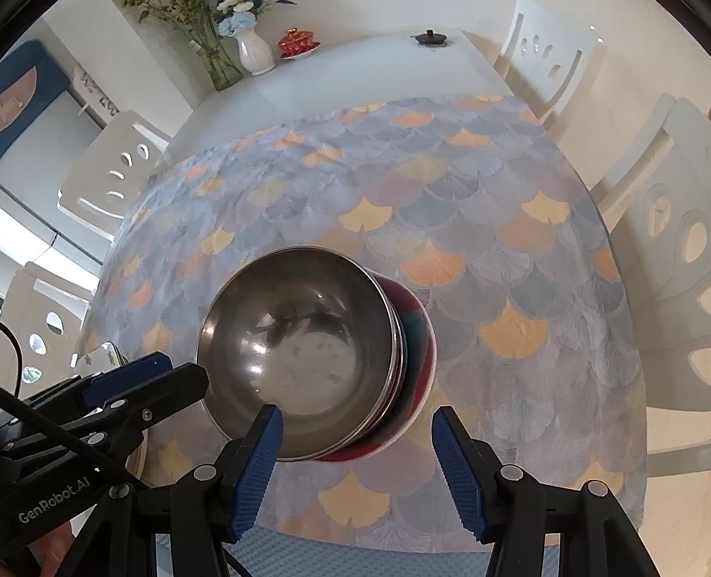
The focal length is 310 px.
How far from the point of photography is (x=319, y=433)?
14.9cm

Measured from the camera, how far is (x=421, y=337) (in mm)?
169

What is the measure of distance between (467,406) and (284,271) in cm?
16.2

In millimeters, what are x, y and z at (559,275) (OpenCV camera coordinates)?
(183, -18, 238)

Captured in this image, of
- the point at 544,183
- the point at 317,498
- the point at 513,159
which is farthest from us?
the point at 513,159

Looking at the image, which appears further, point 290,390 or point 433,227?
point 433,227

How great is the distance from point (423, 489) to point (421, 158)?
1.134 ft

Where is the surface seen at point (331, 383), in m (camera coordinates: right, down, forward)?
(-0.014, 0.054, 0.170)

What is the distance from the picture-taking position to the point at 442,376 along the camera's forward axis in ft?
0.740

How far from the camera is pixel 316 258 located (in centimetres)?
17.7

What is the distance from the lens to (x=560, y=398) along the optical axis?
0.191 m

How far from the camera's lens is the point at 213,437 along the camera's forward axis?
0.246m

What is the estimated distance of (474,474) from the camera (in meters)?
0.068

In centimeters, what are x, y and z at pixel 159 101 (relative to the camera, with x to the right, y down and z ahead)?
(-57.8, -59.6, 67.5)

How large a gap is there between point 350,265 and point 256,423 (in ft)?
0.319

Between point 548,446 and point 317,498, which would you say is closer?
point 548,446

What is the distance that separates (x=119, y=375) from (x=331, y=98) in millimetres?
548

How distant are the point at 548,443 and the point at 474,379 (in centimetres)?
8.0

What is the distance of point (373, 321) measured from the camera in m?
0.164

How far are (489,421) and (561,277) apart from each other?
14.5 cm

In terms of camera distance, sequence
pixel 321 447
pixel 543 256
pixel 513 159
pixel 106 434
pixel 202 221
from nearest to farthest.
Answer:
pixel 106 434 < pixel 321 447 < pixel 543 256 < pixel 513 159 < pixel 202 221

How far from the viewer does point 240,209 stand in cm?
38.7

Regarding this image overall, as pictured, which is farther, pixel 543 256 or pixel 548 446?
pixel 543 256
